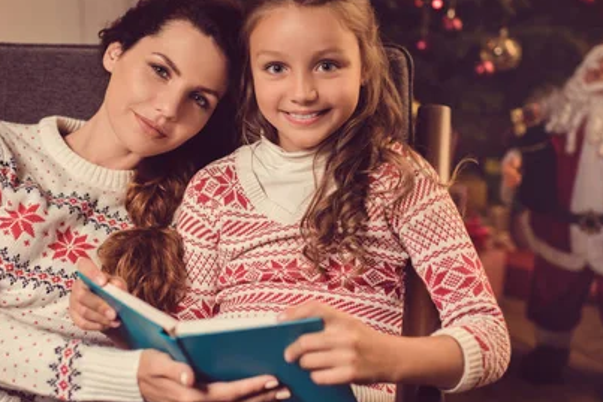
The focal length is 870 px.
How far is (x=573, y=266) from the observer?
2599 millimetres

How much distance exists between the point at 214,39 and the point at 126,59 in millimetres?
150

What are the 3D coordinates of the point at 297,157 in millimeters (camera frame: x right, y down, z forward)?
(-7, -67, 1351)

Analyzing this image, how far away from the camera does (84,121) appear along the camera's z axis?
150cm

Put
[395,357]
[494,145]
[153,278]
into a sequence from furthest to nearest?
1. [494,145]
2. [153,278]
3. [395,357]

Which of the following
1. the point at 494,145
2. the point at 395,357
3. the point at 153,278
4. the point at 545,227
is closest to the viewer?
the point at 395,357

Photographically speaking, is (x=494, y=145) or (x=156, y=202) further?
(x=494, y=145)

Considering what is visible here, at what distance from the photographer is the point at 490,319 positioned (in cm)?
116

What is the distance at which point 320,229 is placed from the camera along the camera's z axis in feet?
4.21

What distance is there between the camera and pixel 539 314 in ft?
8.60

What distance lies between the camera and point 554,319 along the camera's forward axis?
260 cm

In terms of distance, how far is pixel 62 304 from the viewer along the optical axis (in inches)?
51.4

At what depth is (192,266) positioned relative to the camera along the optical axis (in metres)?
1.36

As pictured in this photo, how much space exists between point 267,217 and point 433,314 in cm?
30

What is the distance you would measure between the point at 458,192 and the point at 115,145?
1.85ft

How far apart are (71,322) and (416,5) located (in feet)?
5.77

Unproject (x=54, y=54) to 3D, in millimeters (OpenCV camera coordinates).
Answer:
(-444, -264, 1550)

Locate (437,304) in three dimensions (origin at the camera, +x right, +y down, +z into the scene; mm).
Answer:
(187, 142, 1217)

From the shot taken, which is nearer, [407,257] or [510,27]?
[407,257]

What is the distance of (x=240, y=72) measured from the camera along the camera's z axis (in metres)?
1.39

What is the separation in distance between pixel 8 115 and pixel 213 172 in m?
0.43

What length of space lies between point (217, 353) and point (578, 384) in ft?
6.30
